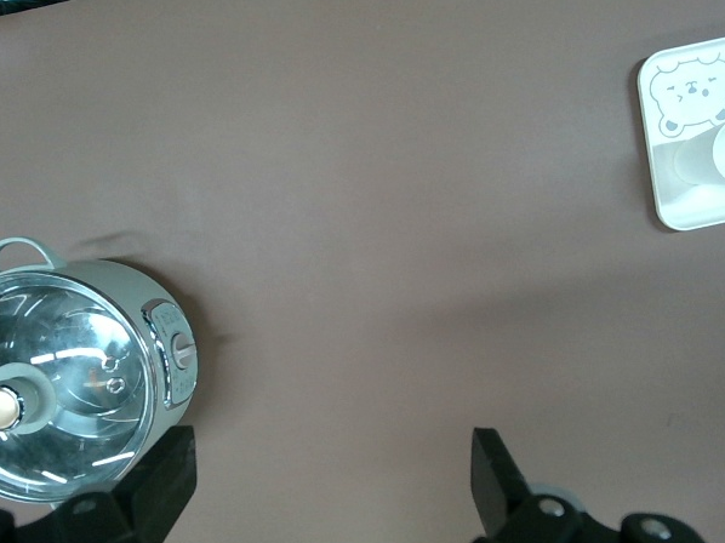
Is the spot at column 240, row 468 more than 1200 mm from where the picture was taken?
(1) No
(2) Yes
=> 1
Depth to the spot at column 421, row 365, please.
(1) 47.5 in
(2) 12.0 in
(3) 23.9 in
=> 3
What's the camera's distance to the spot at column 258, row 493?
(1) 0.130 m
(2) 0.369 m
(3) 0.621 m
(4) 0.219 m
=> 3
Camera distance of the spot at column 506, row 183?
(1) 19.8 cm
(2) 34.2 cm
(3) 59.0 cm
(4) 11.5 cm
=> 3
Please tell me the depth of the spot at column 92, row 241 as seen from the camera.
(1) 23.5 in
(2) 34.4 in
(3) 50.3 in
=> 1
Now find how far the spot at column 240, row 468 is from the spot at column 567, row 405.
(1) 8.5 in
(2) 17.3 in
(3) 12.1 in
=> 2
